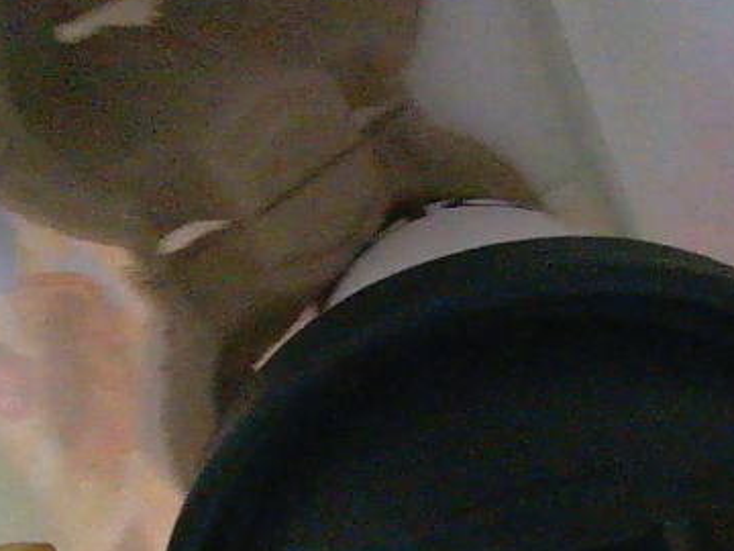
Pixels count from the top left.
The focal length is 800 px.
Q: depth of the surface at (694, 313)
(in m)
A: 0.081 m
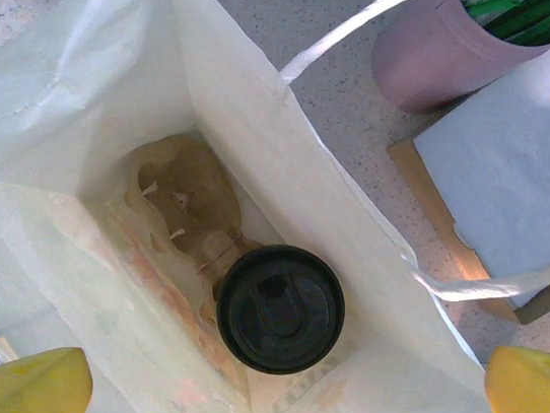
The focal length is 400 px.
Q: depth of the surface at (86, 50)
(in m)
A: 0.158 m
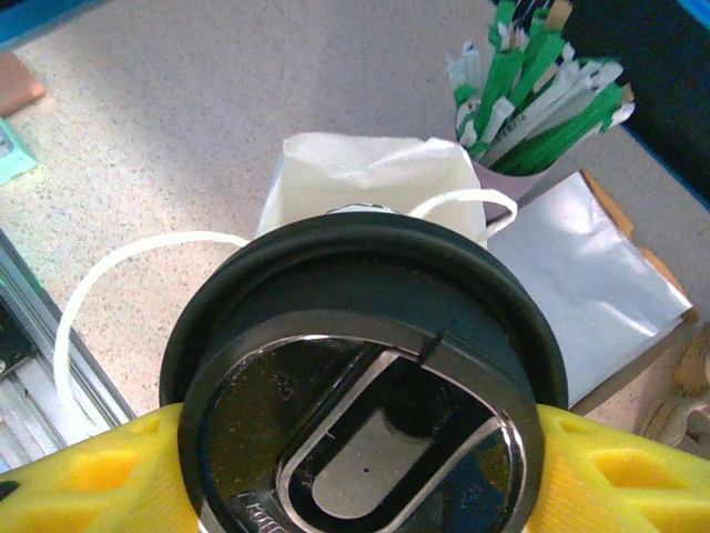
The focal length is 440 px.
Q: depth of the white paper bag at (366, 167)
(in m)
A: 0.271 m
